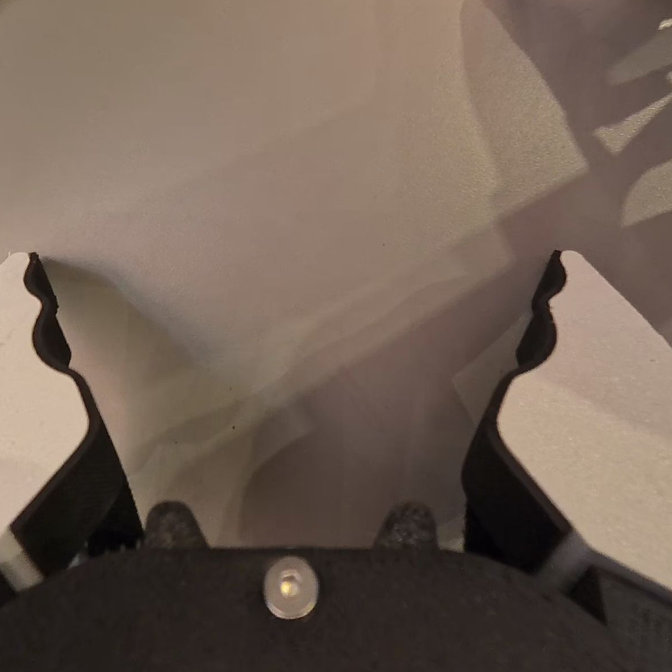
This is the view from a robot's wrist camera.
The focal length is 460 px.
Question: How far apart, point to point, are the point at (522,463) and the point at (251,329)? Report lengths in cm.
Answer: About 8.1 cm

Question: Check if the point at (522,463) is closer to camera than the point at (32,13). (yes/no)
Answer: Yes

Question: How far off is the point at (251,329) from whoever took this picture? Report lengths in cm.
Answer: About 13.1 cm

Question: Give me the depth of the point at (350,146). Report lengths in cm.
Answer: About 12.9 cm

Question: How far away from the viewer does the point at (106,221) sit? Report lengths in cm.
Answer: About 12.4 cm

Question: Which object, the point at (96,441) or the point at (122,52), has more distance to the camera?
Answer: The point at (122,52)

